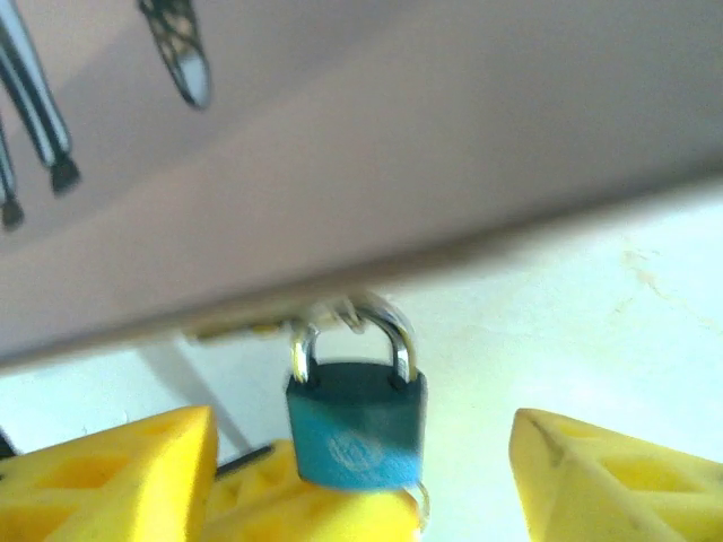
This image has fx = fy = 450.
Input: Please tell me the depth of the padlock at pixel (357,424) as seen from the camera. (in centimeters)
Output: That's 7.8 cm.
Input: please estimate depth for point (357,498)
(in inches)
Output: The depth is 3.5 in.
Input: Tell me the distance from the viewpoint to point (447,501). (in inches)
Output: Approximately 5.5 in.
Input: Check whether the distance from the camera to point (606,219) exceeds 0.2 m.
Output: no
